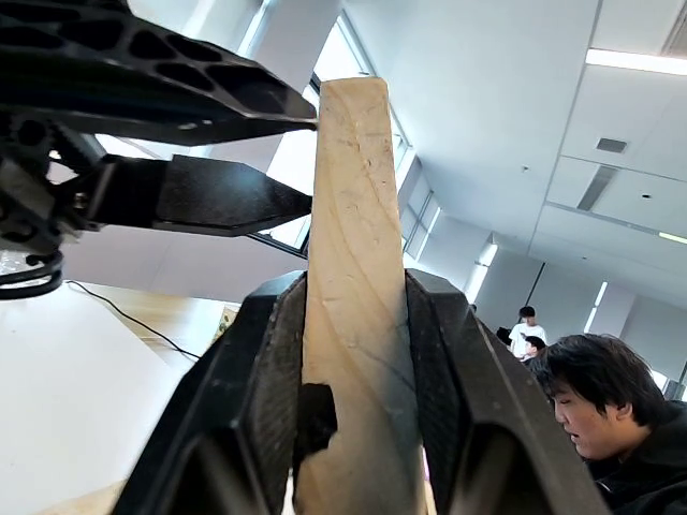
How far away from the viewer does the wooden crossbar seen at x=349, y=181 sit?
It's about 4.0 inches away.
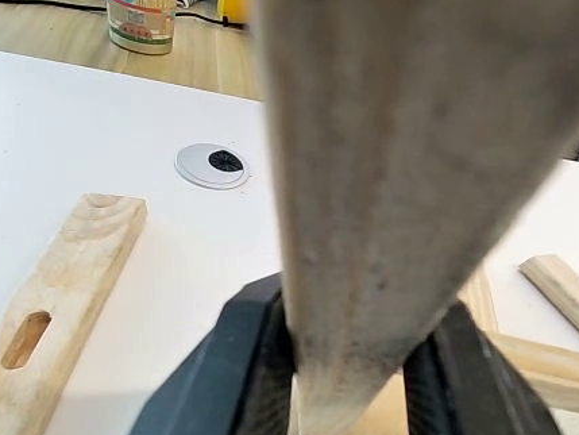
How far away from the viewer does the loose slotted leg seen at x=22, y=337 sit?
It's about 7.4 inches away.
